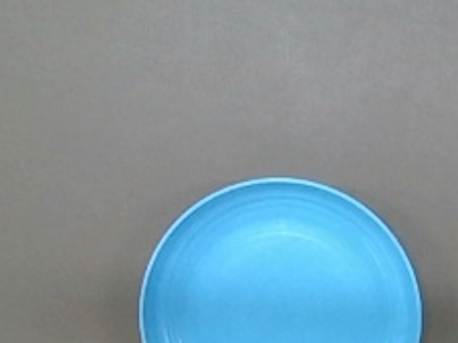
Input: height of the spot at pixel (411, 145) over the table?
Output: 0.000m
